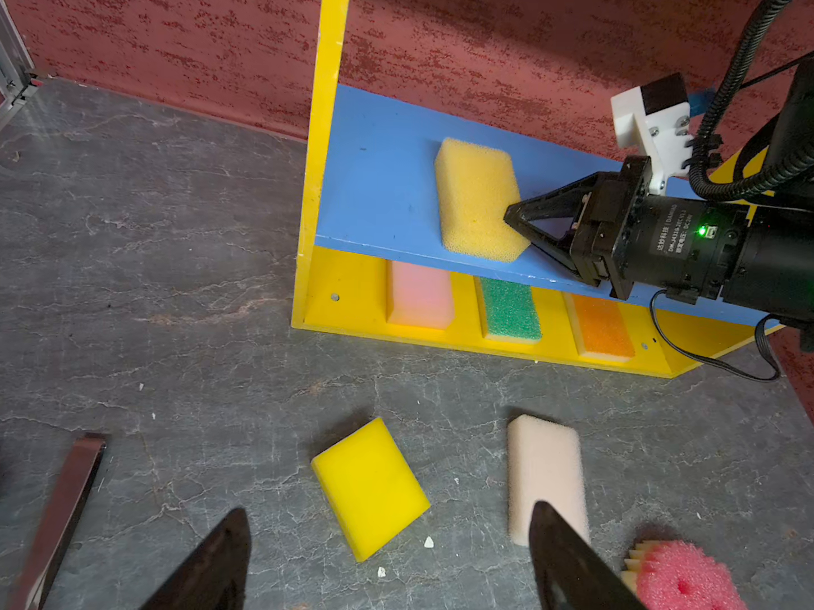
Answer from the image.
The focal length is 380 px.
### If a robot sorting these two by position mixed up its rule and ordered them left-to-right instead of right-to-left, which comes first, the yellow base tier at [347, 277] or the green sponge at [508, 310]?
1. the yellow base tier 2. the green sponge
1.

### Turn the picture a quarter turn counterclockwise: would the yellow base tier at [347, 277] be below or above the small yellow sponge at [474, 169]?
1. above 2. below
2.

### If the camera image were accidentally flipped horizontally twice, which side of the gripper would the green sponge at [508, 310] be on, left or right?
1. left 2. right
2.

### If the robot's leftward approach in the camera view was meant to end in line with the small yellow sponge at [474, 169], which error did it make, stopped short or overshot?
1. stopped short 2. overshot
2.

